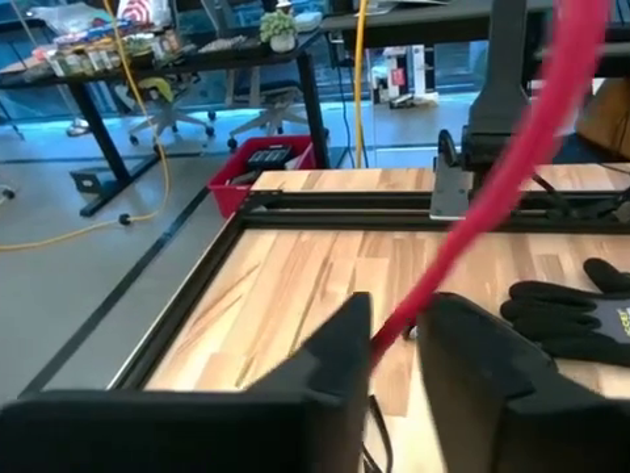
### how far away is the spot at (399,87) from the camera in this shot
10.1 ft.

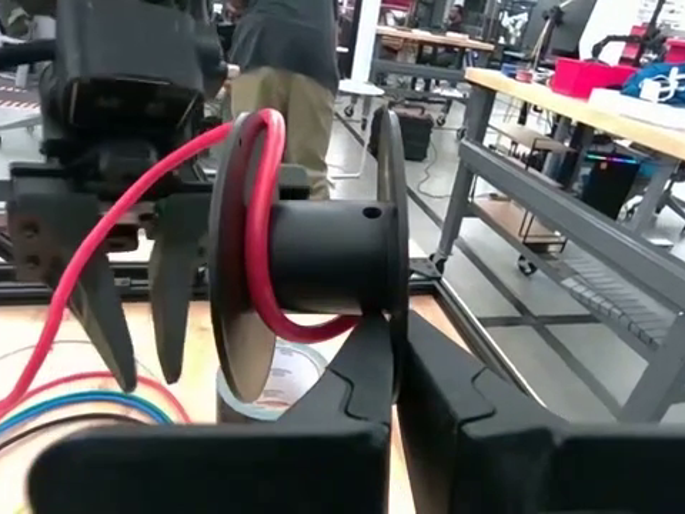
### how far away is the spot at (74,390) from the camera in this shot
1.5 ft.

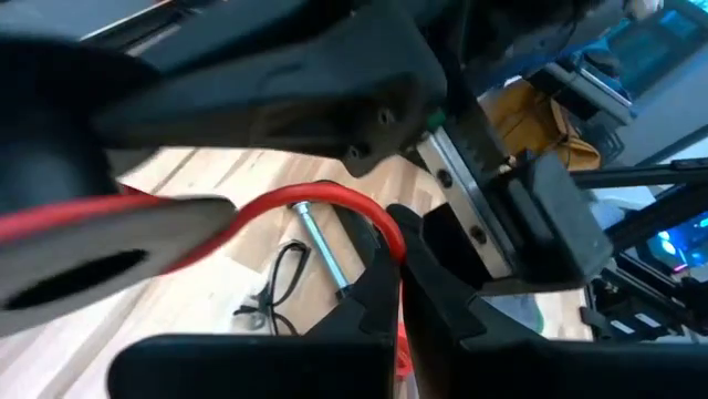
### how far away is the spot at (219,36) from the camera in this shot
0.3 ft.

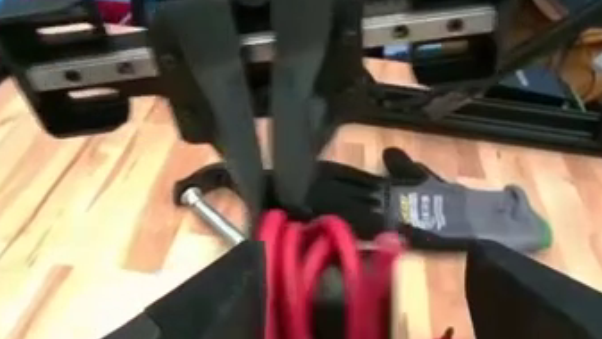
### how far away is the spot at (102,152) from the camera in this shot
1.9 ft.

